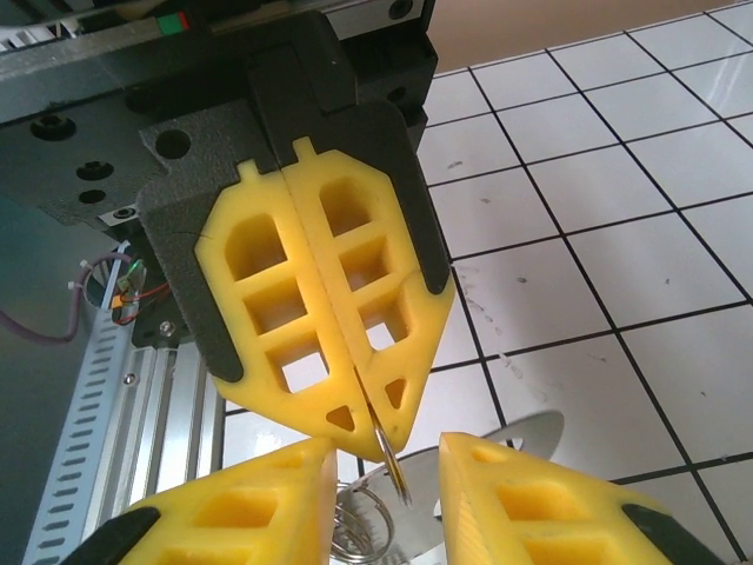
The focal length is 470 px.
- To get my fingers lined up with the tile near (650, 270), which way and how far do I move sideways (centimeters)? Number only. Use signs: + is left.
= -21.4
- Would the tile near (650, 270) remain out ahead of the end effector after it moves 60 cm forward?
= no
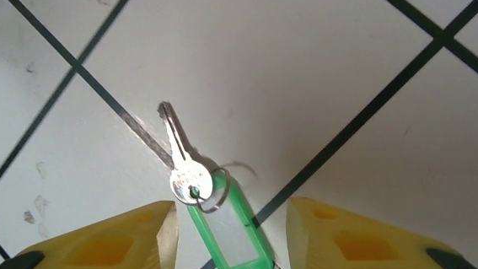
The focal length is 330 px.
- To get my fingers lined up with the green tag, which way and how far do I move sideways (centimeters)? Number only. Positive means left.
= -0.3
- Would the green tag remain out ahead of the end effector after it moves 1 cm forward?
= yes
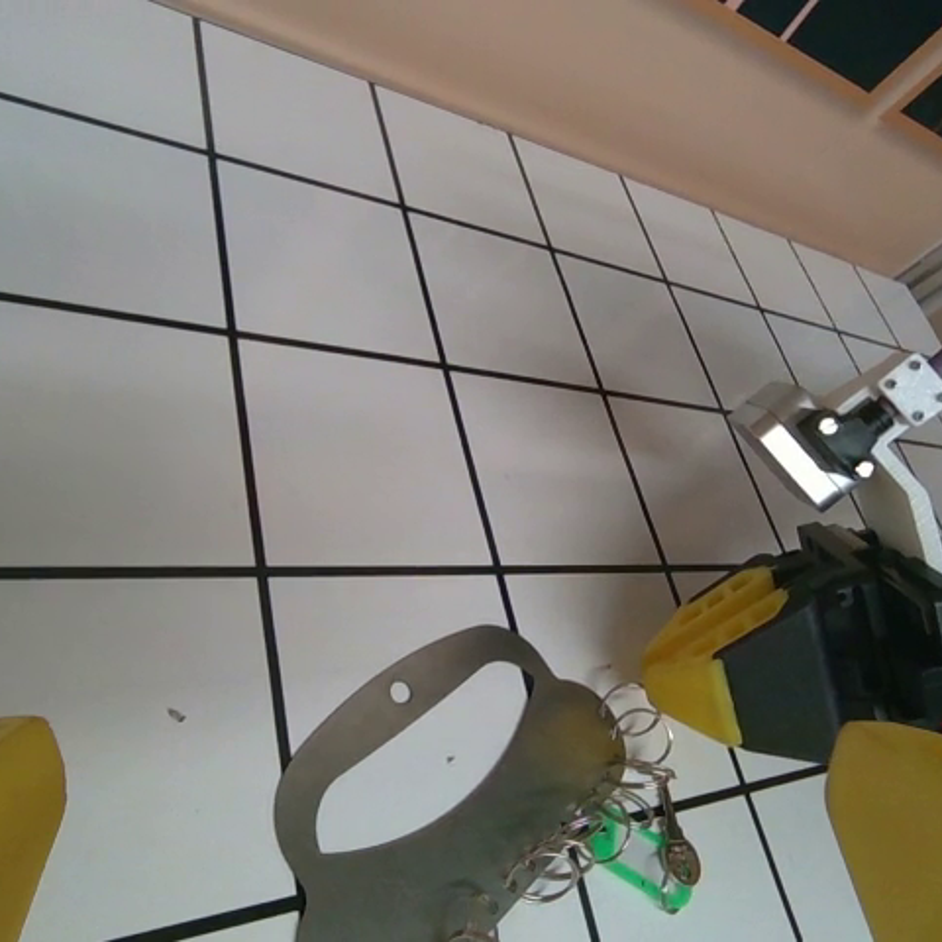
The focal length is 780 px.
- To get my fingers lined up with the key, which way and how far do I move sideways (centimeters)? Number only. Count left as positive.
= -9.0
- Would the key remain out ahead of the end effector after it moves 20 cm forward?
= no
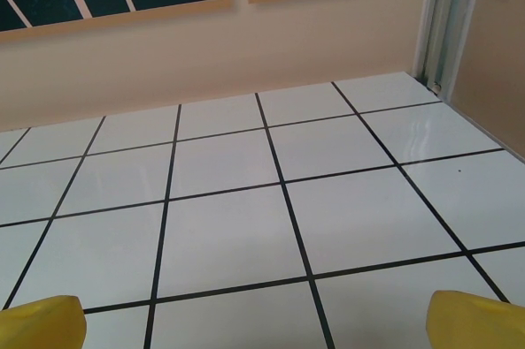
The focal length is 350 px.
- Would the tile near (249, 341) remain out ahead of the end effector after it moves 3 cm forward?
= yes
